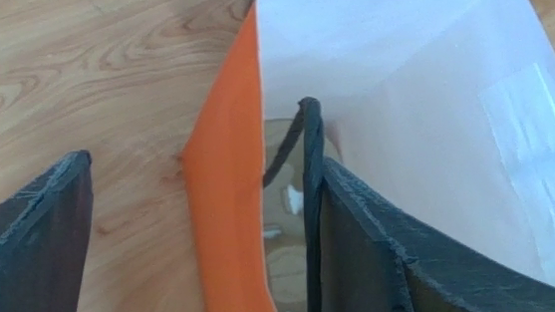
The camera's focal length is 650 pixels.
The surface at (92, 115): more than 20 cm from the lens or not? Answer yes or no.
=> Yes
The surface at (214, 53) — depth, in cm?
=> 51.7
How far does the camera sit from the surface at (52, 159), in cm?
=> 46.5
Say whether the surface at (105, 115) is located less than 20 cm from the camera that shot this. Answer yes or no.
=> No
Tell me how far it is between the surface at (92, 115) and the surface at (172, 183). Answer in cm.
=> 8.1
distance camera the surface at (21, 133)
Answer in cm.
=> 46.2
